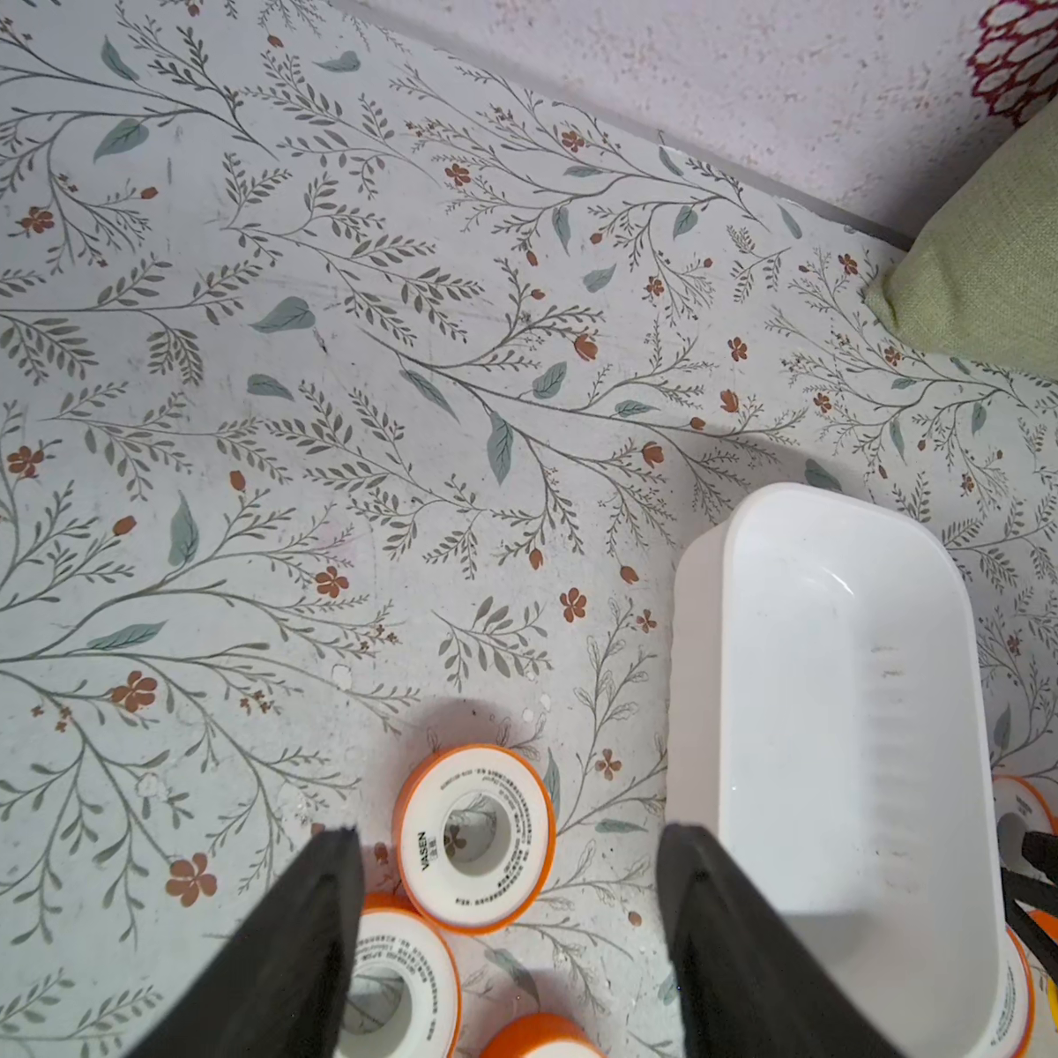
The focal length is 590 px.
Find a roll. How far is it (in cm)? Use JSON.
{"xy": [475, 813], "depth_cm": 28.1}
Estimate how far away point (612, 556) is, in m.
0.33
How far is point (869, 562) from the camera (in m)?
0.34
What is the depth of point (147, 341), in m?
0.28
